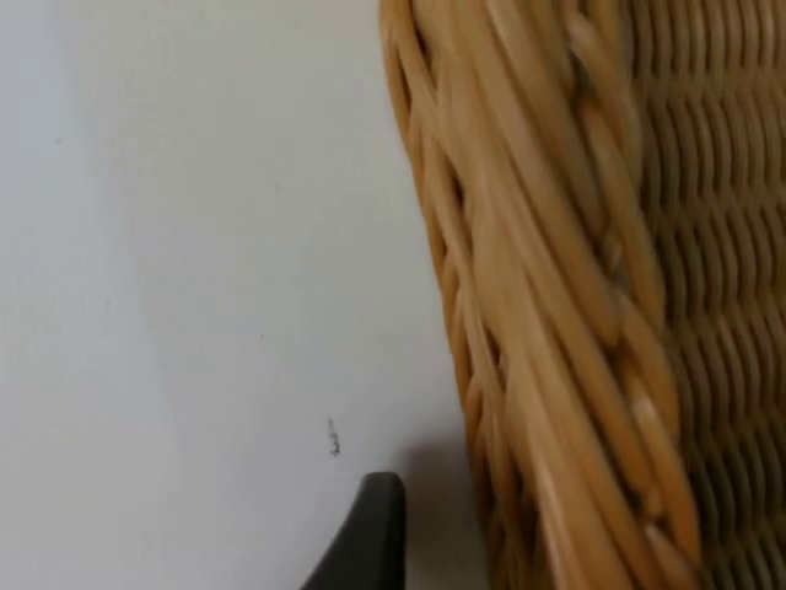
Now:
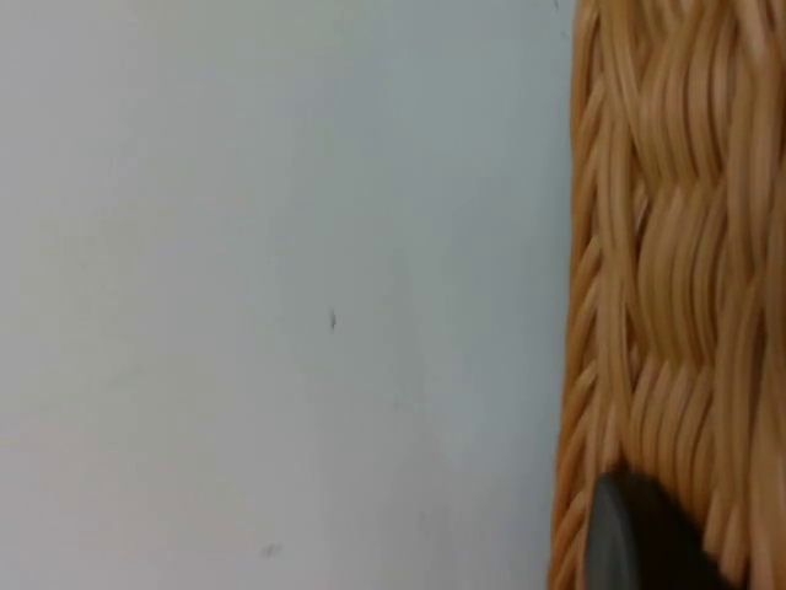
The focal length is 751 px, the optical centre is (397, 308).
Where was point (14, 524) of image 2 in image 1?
out of view
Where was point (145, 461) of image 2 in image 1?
out of view
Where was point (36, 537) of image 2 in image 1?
out of view
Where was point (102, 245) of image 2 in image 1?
out of view
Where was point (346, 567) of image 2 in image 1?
out of view
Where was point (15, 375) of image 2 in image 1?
out of view
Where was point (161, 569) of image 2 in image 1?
out of view
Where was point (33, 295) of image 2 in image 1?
out of view
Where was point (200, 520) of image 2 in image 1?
out of view
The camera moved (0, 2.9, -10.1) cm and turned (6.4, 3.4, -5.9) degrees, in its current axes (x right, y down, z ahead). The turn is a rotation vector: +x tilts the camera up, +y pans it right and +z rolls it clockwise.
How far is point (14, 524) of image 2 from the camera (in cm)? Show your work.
Same point in image 1: out of view, so can't triangulate
Depth ≈ 18.7 cm
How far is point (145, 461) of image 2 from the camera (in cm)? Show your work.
Same point in image 1: out of view, so can't triangulate
Depth ≈ 20.3 cm
